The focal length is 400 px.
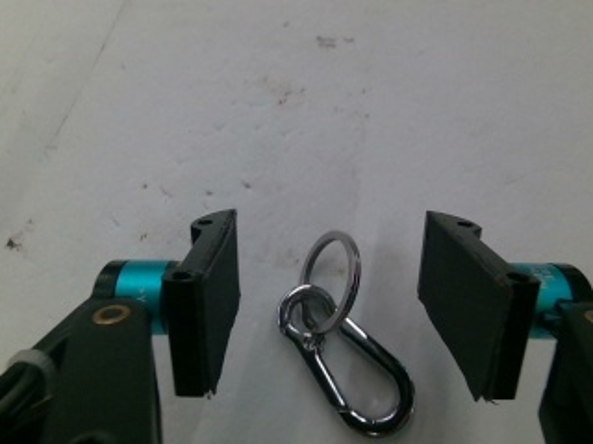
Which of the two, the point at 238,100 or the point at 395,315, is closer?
the point at 395,315

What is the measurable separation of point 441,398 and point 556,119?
0.107 metres

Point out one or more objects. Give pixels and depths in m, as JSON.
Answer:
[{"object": "key clip", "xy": [347, 345], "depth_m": 0.123}]

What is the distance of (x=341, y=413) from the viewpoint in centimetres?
11.2

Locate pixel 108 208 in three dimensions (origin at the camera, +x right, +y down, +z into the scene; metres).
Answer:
(-0.070, -0.005, 0.148)

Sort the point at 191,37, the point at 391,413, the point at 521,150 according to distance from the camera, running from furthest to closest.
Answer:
the point at 191,37, the point at 521,150, the point at 391,413

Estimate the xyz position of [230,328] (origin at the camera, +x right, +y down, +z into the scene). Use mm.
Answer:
(-15, 25, 93)

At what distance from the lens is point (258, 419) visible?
11.7 cm

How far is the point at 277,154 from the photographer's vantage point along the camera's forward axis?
0.492 ft

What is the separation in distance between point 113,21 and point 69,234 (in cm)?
10.5

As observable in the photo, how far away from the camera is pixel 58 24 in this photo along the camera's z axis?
0.187m

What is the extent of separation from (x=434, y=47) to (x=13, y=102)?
0.179 metres

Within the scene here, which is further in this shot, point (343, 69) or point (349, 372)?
point (343, 69)

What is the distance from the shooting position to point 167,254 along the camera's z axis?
0.139m

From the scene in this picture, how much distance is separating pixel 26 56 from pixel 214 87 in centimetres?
9.3

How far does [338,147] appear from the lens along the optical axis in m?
0.149

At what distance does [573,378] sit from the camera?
0.203 ft

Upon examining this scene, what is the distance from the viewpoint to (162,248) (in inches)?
5.50
